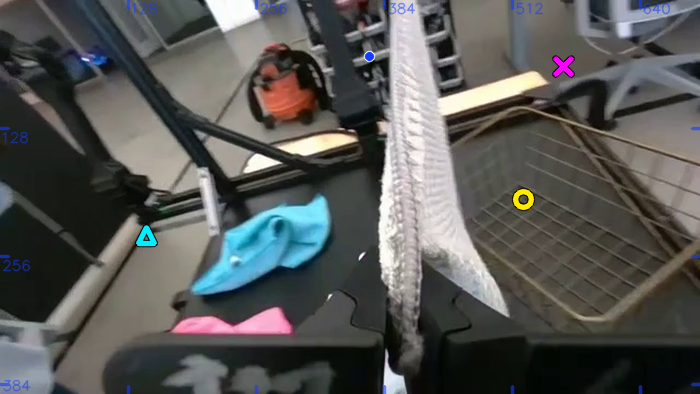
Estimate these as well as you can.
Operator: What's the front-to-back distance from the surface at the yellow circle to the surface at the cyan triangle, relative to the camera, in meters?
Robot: 2.06 m.
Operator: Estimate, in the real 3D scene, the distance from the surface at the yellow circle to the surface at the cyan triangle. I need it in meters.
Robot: 2.74 m.
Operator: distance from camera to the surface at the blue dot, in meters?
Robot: 2.24 m.
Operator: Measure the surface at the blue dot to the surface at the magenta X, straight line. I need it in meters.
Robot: 1.26 m.
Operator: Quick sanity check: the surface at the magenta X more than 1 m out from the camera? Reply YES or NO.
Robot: YES.
